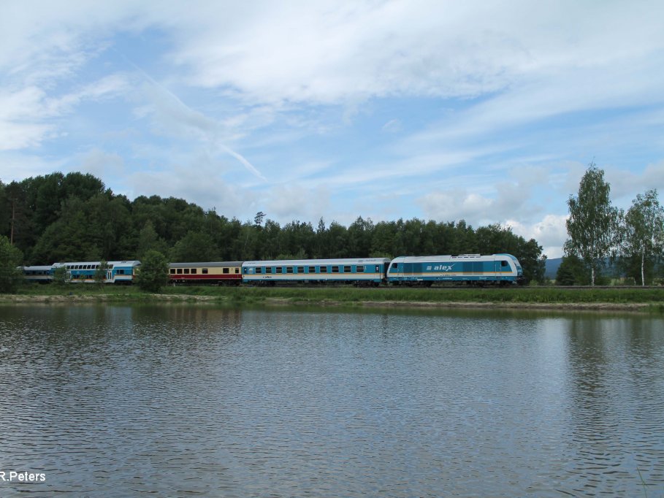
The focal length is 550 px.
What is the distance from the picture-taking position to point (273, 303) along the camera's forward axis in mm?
61421

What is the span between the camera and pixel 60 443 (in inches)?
542

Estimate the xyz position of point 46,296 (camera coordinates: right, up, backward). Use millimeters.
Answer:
(-34778, -5843, -66838)

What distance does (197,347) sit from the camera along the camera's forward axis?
2891 cm

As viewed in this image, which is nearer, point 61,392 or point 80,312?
point 61,392

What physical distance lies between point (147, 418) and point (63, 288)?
69897mm

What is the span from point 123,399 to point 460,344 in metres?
18.3

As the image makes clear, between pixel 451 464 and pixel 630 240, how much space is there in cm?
6075

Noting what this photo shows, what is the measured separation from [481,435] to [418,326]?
951 inches

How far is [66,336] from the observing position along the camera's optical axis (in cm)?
3284

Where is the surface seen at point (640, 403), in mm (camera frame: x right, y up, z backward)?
(9888, -4960, -17387)

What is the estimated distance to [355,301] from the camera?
193 ft

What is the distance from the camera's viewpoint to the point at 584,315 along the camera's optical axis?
149 ft

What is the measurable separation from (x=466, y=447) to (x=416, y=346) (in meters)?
15.8

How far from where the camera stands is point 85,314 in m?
48.9

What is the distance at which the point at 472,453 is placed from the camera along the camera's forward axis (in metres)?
13.1

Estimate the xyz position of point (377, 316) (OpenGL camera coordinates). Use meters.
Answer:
(3.83, -5.73, -46.11)

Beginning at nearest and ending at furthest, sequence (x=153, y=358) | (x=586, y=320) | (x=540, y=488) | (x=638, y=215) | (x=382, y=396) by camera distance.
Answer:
(x=540, y=488)
(x=382, y=396)
(x=153, y=358)
(x=586, y=320)
(x=638, y=215)

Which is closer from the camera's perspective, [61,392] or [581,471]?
[581,471]

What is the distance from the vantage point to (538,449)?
13.4 metres

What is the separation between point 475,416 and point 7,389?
15786 millimetres

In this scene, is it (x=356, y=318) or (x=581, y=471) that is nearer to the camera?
(x=581, y=471)

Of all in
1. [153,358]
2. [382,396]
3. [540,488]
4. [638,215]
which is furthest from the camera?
[638,215]
